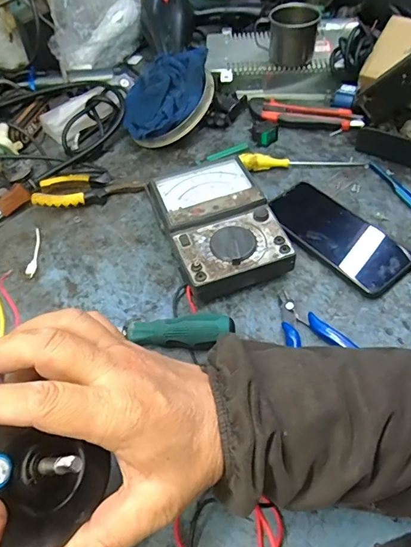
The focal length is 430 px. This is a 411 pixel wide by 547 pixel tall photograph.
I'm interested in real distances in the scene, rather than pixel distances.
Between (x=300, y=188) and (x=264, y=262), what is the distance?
15.1cm

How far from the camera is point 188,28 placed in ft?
2.38

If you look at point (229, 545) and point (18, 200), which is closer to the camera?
point (229, 545)

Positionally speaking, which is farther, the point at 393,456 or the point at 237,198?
the point at 237,198

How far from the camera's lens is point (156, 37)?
705 mm

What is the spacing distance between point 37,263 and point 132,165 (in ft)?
0.63

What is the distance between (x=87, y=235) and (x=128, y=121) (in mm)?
191

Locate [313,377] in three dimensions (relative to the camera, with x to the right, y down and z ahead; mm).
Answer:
(72, 70, 291)

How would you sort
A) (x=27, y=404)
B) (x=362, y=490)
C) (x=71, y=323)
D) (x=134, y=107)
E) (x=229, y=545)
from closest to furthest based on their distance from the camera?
(x=27, y=404) → (x=71, y=323) → (x=362, y=490) → (x=229, y=545) → (x=134, y=107)

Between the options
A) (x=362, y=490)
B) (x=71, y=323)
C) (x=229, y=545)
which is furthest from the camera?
(x=229, y=545)

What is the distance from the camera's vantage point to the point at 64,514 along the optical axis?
22.7 cm

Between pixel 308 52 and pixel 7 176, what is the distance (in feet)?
1.49

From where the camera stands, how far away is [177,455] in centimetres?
23.9

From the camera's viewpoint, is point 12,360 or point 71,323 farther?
point 71,323

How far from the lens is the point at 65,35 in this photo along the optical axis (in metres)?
0.65

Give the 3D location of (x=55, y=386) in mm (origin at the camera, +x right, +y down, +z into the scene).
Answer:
(-76, 58, 220)

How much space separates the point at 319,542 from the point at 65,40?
0.71 m

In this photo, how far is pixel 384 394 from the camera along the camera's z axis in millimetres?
282

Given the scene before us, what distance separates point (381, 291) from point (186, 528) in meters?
0.28

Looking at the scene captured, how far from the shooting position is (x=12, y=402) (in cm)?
20.9

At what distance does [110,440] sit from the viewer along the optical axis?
8.86 inches

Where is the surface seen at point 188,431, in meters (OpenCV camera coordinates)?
(-0.009, 0.089, 0.245)

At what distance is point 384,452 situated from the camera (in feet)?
0.90
